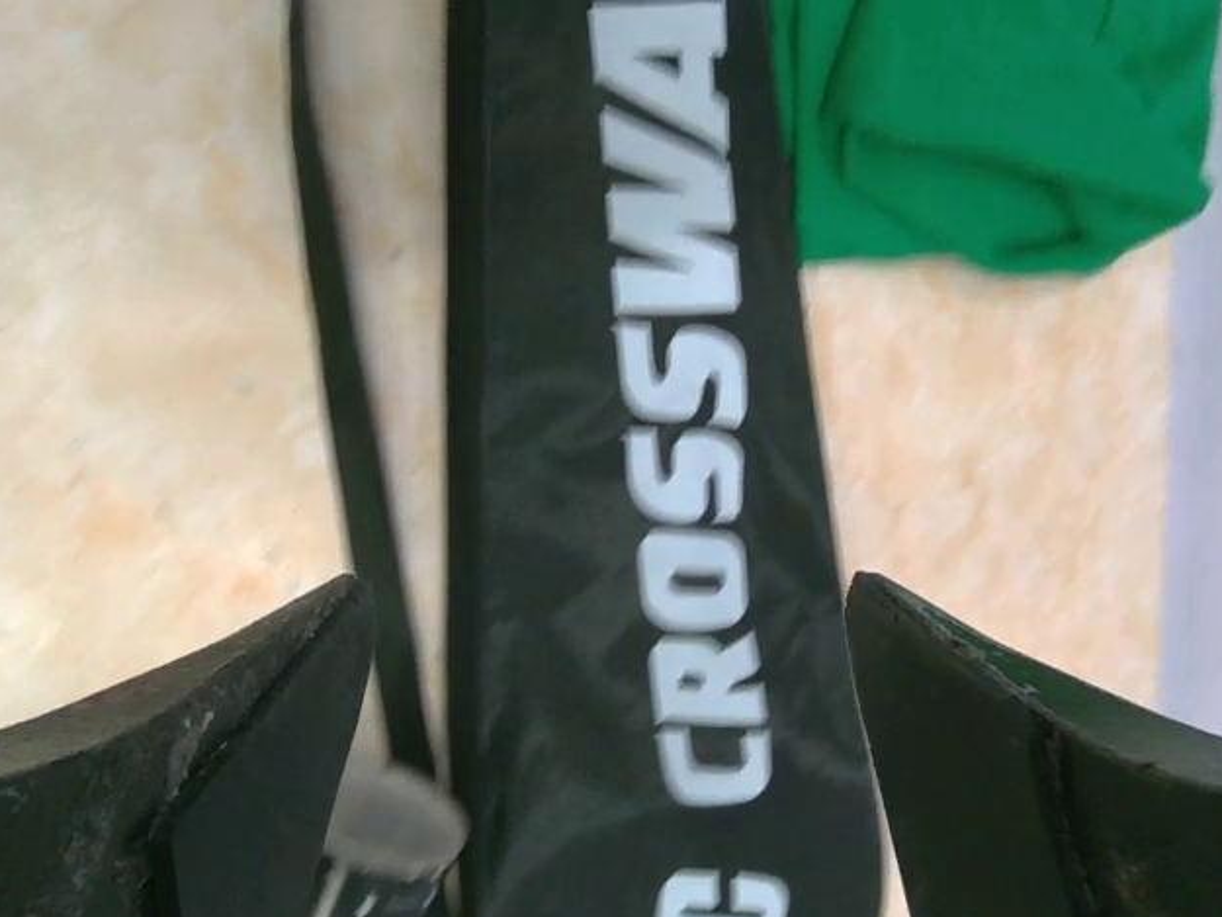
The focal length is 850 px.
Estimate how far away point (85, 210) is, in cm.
25.2
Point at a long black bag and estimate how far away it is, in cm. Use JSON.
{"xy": [665, 786], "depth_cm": 37.1}
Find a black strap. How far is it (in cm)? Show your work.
Pixel: (366, 497)
Opposite edges: (289, 58), (412, 767)
Span in the image = √((412 − 289)² + (767 − 58)²) = 720 px
True span ≈ 26.3 cm
Depth = focal length × true span ÷ span in the image = 850 × 26.3 ÷ 720 = 31.0 cm
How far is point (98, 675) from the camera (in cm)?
28.6
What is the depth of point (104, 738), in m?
0.077
